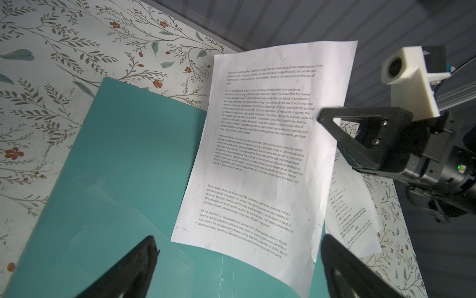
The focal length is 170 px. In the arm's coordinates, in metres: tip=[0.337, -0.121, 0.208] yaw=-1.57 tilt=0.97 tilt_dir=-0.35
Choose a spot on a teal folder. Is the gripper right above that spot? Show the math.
Teal folder: at (114, 201)
Spot straight below the gripper: (179, 236)
Gap right in the picture ≈ -0.091 m
Gap up in the picture ≈ 0.042 m
Picture right, in the arm's axes = (cos(yaw), sin(yaw)) = (cos(-1.57), sin(-1.57)) = (0.001, -1.000)
Picture up, in the arm's axes = (-sin(yaw), cos(yaw)) = (1.000, 0.001)
Move = gap right × picture right + gap up × picture up = -0.091 × (0.001, -1.000) + 0.042 × (1.000, 0.001) = (0.042, 0.091) m
New position = tip + move = (0.337, -0.121) + (0.042, 0.091) = (0.379, -0.030) m
Length of the move = √(0.042² + 0.091²) = 0.100 m
Lined up (within 0.02 m)? 0.100 ≥ 0.02, so no
